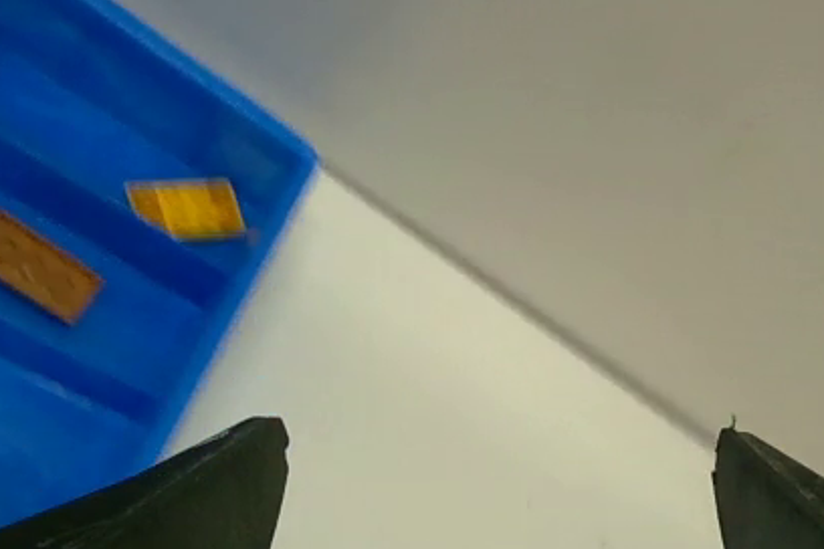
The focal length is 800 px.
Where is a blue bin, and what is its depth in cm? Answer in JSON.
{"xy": [31, 95], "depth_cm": 45.6}
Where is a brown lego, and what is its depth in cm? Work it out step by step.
Position in the image: (5, 247)
Edge pixels: (14, 288), (45, 241)
Span in the image = √((45 − 14)² + (288 − 241)²) = 56 px
Actual span ≈ 3.0 cm
Depth = focal length × actual span ÷ span in the image = 800 × 3.0 ÷ 56 = 42.9 cm
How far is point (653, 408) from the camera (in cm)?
72.2
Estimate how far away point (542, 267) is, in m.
0.609
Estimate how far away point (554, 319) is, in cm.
66.4
